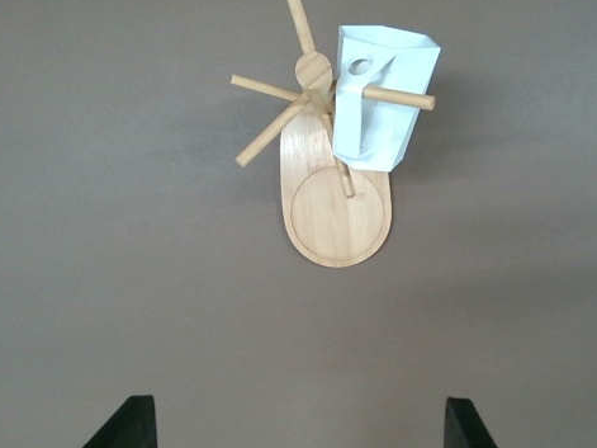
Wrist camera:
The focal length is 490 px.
Question: Camera-wise, the cup at (378, 107) or the spot at (411, 427), which is closer? Reply in plain English.
Answer: From the camera's viewpoint, the closer of the cup at (378, 107) and the spot at (411, 427) is the cup at (378, 107).

Question: Camera-wise, the spot at (370, 130) or the spot at (489, 321), which is closer? Reply in plain English.
Answer: From the camera's viewpoint, the closer of the spot at (370, 130) and the spot at (489, 321) is the spot at (370, 130).

Question: Camera-wise, the spot at (108, 414) or the spot at (451, 432), which is closer? Reply in plain English.
Answer: From the camera's viewpoint, the closer of the spot at (108, 414) and the spot at (451, 432) is the spot at (451, 432).

Question: Are the camera and the spot at (96, 198) separated by more than 140 cm? Return a boolean.
Answer: False

